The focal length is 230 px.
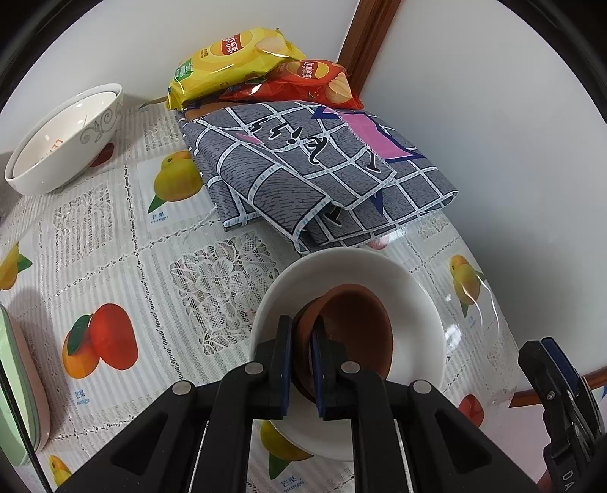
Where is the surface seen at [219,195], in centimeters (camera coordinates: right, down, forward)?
(-6.3, -5.4, 17.2)

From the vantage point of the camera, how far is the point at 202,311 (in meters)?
0.156

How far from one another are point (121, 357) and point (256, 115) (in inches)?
9.81

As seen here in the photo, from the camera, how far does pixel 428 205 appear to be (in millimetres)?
220

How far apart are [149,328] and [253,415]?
0.120m

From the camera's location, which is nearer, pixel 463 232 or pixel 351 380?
pixel 351 380

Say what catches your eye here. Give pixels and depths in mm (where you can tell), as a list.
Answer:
- folded grey checked cloth (315, 170): 199 mm
- brown clay bowl (356, 326): 134 mm
- white patterned bowl (64, 140)

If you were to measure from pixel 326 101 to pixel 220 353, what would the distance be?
1.046 ft

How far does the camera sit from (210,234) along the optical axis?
18.1 cm

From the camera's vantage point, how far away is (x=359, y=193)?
0.663 ft

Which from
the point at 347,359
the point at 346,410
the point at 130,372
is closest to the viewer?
the point at 346,410

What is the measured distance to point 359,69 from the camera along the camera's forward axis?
1.199ft

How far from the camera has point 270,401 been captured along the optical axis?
0.065 metres

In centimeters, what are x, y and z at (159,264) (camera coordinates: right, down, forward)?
(-11.0, 0.1, 16.1)

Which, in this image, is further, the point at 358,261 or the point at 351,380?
the point at 358,261

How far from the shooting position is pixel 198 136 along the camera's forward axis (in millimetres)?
168

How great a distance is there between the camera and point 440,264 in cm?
23.4

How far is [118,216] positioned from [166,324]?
0.117 metres
